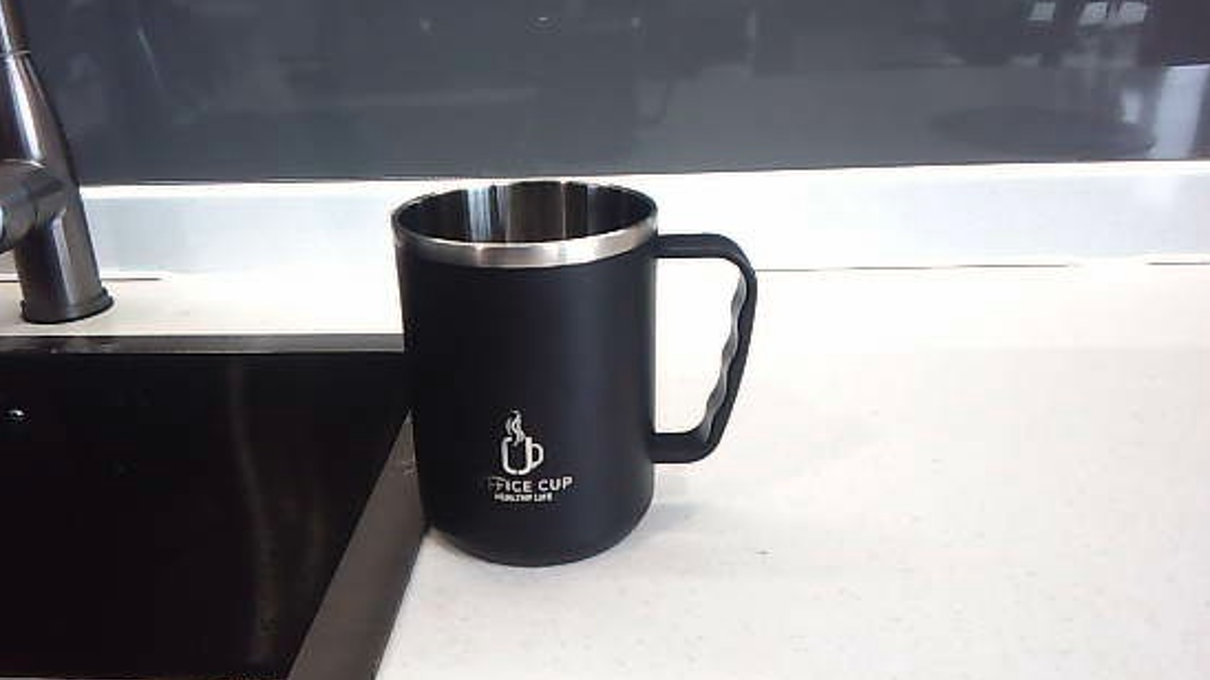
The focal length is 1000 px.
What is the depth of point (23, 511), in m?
0.54
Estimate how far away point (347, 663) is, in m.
0.28
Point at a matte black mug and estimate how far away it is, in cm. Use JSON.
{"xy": [522, 277], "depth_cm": 28.4}
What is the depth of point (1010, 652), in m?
0.28
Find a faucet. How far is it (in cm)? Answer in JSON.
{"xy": [18, 202], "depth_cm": 50.8}
